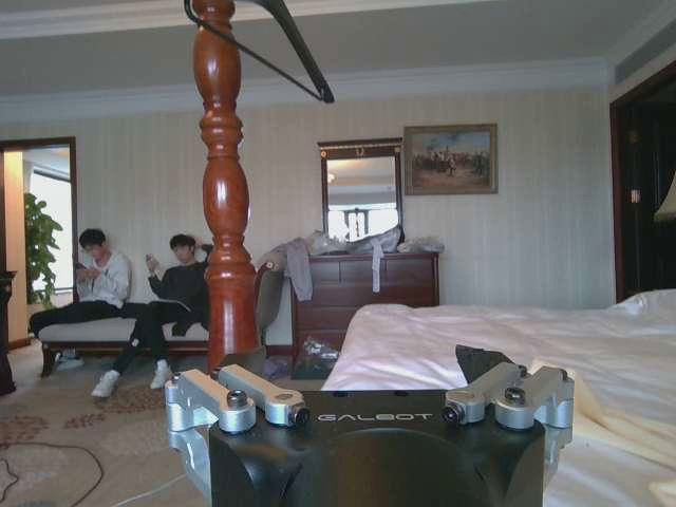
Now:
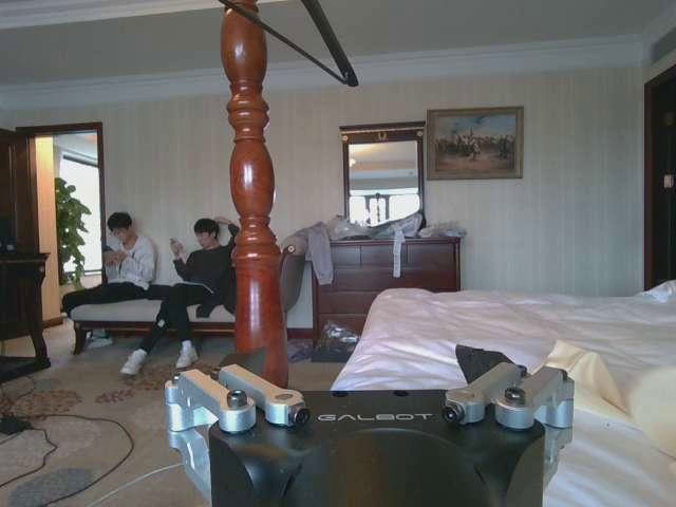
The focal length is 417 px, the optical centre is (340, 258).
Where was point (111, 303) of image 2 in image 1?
[82, 323]
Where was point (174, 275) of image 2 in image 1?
[149, 292]
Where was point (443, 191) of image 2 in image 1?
[420, 206]
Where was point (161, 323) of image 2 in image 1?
[135, 343]
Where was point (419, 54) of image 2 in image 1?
[395, 72]
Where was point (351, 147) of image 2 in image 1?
[329, 163]
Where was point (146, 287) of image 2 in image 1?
[120, 306]
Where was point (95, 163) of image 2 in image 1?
[67, 178]
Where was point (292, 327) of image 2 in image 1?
[270, 345]
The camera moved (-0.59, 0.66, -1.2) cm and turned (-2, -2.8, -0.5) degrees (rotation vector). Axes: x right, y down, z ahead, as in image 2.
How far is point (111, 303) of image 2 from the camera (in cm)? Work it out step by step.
Match in image 1: (82, 323)
Lens distortion: small
With the camera's turn undone = (82, 323) rotated by (2, 2.8, 0.5) degrees = (110, 304)
Disparity in x = 110 - 111 = -1 px, too small to triangulate
Estimated depth ≈ 336.3 cm
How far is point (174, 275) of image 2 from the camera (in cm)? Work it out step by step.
Match in image 1: (149, 292)
Lens distortion: small
With the camera's turn undone = (149, 292) rotated by (2, 2.8, 0.5) degrees = (173, 275)
Disparity in x = 173 - 174 = -1 px, too small to triangulate
Estimated depth ≈ 399.2 cm
